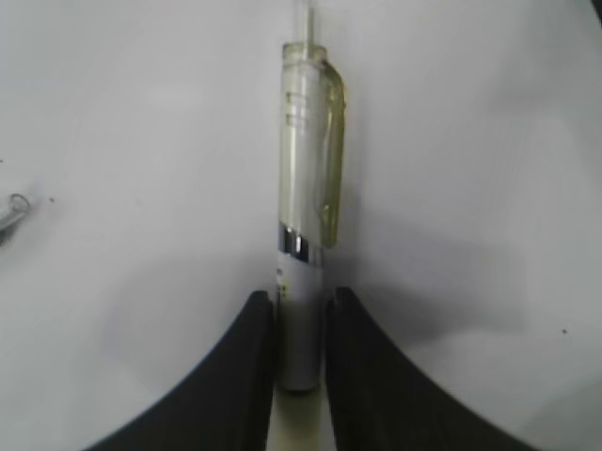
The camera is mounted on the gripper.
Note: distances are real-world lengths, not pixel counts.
- how far away is point (227, 268) from point (89, 91)
Answer in a sentence.
- Measured in 3D, the distance from point (89, 91) to point (227, 268) is 5.8 cm.
- What's the camera depth reading for point (432, 280)? Answer in a sentence.
- Point (432, 280) has a depth from the camera of 12.0 cm.
- What depth would a depth sensor at the camera report for point (89, 91)? Answer in a sentence.
- The range from the camera to point (89, 91) is 11.9 cm.
- Estimate depth: point (32, 293). Answer in a sentence.
- Looking through the camera, point (32, 293) is about 12.6 cm away.
- In this picture, how far from the camera is point (227, 268)? Answer in a sentence.
- The distance from the camera to point (227, 268) is 12.3 cm.
